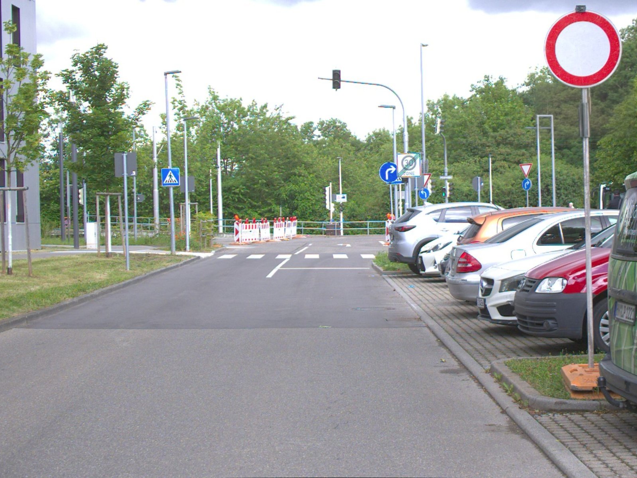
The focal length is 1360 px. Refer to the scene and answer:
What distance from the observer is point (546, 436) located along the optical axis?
9.41 m

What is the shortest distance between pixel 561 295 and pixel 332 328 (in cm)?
536

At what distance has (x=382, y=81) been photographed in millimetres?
43120

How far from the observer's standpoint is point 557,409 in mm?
10120

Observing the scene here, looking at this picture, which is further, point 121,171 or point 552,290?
point 121,171

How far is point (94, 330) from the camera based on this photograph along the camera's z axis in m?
18.1

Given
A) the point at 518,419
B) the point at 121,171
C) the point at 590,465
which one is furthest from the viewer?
the point at 121,171

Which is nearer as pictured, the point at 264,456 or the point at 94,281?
the point at 264,456

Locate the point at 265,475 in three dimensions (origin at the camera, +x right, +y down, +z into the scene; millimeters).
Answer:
(-316, 1404, 8158)

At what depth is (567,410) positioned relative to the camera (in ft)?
33.0

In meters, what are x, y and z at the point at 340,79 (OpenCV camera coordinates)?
(0.70, -4.99, 43.04)

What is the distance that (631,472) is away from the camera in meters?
8.04

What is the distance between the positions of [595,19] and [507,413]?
10.2ft

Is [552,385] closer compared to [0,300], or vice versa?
[552,385]

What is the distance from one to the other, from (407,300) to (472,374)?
10.5 meters

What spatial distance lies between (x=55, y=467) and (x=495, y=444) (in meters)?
2.99

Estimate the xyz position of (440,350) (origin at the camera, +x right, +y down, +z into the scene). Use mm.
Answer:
(1399, 1266, 15613)

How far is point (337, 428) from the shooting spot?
10042 mm

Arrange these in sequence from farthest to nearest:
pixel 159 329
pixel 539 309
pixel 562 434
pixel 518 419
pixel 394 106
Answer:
pixel 394 106, pixel 159 329, pixel 539 309, pixel 518 419, pixel 562 434

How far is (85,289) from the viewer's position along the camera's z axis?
2498 cm

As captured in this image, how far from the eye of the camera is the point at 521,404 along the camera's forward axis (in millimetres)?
10931

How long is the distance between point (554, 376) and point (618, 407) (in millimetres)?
3178

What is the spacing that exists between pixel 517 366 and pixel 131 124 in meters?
29.0
